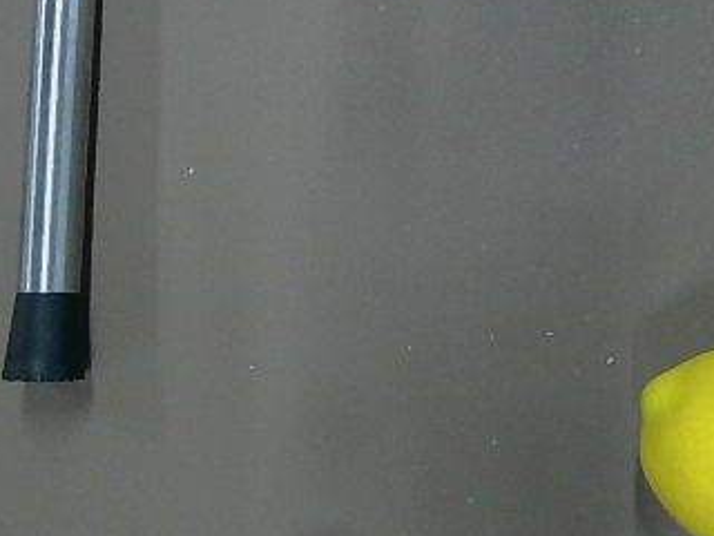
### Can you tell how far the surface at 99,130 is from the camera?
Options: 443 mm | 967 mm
443 mm

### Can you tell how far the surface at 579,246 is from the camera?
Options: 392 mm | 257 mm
392 mm

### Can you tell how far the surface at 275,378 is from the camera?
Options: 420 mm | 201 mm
420 mm

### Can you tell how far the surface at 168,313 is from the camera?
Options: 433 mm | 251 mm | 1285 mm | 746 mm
433 mm

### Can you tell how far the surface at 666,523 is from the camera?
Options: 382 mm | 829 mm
382 mm

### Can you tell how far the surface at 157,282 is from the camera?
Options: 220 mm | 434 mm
434 mm

